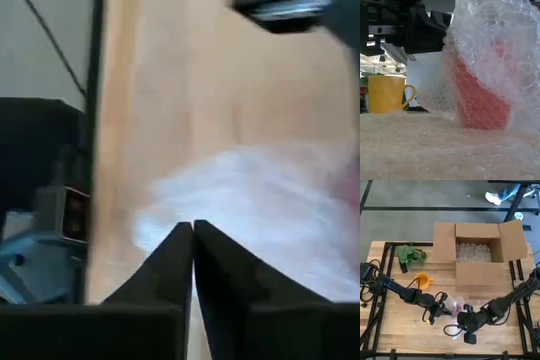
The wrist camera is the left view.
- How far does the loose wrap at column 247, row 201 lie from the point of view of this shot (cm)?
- approx. 27.1 cm
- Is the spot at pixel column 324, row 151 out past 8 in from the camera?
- yes
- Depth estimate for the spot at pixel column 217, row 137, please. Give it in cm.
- approx. 29.6 cm
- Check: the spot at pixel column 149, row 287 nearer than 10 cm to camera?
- yes
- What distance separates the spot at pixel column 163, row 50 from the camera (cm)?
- approx. 34.1 cm
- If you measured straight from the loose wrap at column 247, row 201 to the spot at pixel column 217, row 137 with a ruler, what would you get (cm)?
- approx. 6.5 cm
